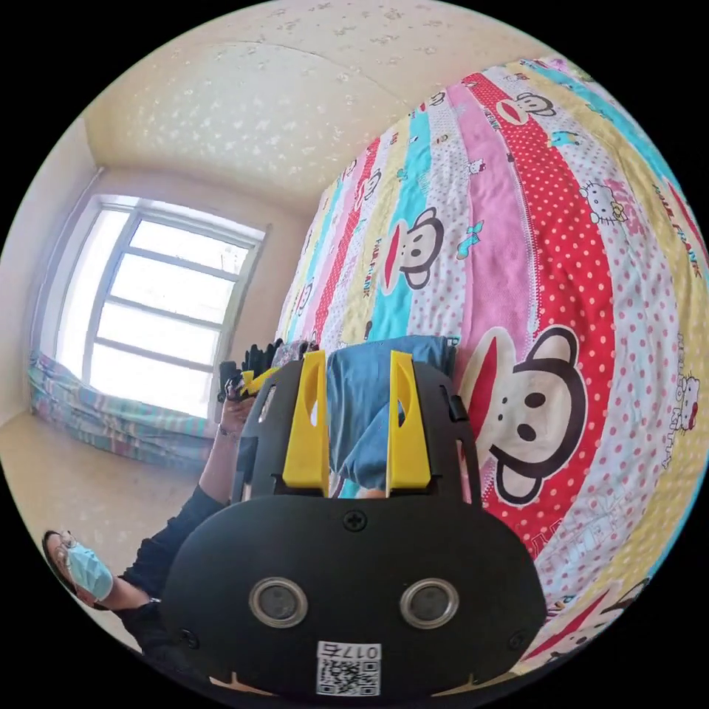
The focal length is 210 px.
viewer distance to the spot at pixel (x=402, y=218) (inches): 17
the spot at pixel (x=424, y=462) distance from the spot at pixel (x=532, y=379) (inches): 9
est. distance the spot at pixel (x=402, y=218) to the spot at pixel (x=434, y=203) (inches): 4
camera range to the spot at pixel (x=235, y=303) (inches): 60
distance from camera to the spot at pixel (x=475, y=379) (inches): 10
